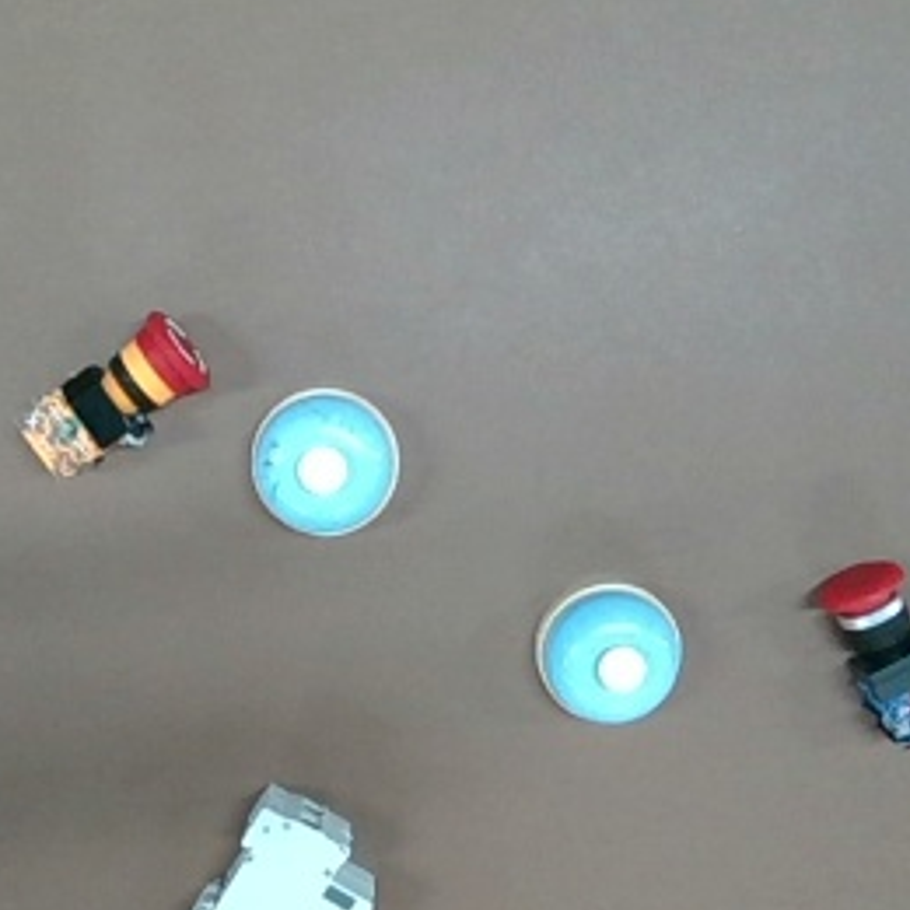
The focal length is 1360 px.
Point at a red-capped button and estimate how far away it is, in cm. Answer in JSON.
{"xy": [866, 586], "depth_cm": 58.7}
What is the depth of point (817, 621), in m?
0.615
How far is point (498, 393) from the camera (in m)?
0.595
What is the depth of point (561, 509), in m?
0.605
